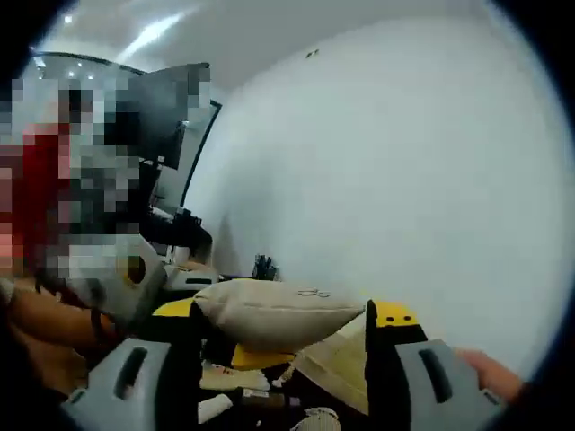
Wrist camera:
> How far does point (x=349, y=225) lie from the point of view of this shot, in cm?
62.8 centimeters
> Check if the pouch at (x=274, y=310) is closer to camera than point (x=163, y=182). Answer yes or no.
yes
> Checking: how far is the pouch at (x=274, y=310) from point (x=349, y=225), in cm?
57.8 centimeters
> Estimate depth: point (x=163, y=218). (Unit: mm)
1128 millimeters
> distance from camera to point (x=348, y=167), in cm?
68.2 centimeters
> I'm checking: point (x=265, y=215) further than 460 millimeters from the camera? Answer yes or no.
yes
